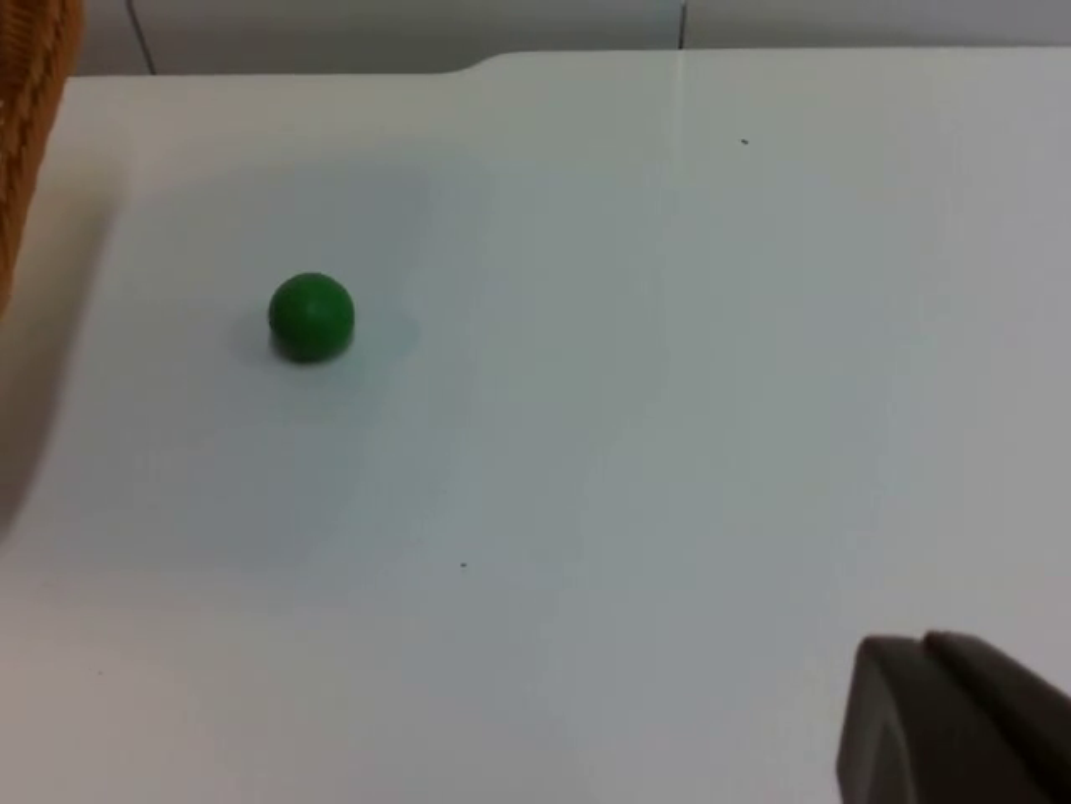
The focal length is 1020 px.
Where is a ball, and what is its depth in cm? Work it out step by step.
Pixel: (313, 317)
Edges: (312, 273), (312, 364)
Size in pixels = 364 - 273 = 91 px
Physical size ~ 4.7 cm
Distance from the camera = focal length * physical size / size in pixels = 1020 * 4.7 / 91 = 52.7 cm
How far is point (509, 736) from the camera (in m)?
0.405
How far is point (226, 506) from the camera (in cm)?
48.1
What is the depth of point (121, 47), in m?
0.790
